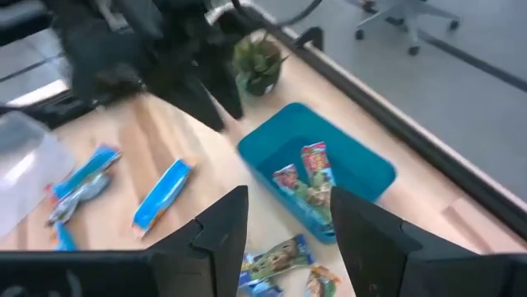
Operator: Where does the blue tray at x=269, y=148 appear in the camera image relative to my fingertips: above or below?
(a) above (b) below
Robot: a
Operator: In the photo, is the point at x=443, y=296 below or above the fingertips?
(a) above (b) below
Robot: b
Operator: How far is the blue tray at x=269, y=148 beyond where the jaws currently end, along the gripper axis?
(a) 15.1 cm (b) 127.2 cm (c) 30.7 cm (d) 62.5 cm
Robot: c
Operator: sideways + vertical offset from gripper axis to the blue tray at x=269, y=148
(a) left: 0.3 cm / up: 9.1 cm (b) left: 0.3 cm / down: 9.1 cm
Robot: b
